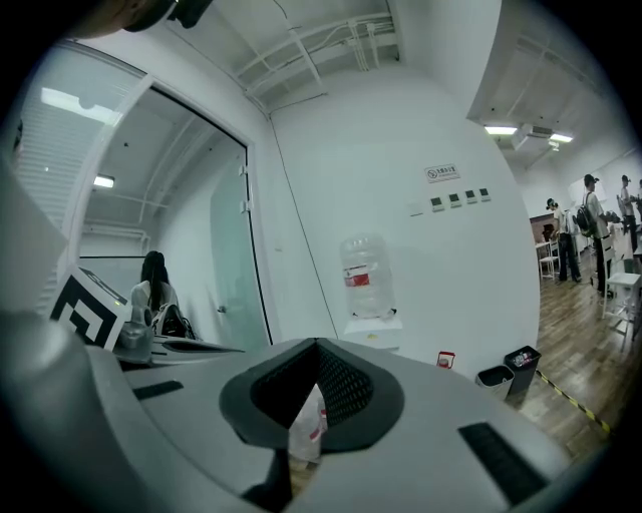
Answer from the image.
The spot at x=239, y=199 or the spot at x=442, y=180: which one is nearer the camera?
the spot at x=442, y=180
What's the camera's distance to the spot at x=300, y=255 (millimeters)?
1136 mm
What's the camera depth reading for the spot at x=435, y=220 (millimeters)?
817 mm
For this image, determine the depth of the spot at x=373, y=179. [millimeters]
957 mm
